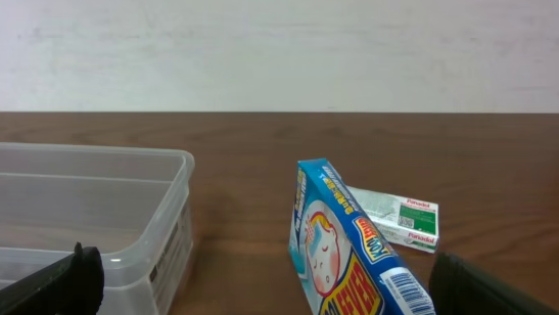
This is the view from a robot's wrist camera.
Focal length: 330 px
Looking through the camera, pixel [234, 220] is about 36.3 cm away.
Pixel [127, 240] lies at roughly 33.1 cm from the camera.
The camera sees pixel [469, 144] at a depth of 51.4 cm.
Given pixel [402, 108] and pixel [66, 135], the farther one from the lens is pixel [402, 108].
